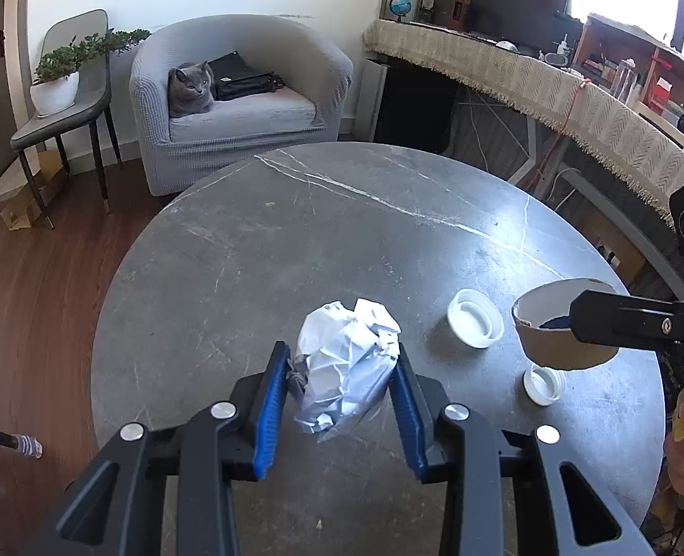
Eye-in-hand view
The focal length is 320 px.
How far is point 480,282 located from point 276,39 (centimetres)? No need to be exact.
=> Just about 126 cm.
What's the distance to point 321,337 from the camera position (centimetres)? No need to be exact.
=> 10 cm, roughly.
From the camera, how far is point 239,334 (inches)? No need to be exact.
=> The depth is 7 in.
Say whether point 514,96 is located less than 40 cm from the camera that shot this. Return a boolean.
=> false
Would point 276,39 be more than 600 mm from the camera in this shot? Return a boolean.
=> true
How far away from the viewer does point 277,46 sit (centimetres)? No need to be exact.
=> The camera is 99 cm from point 277,46.
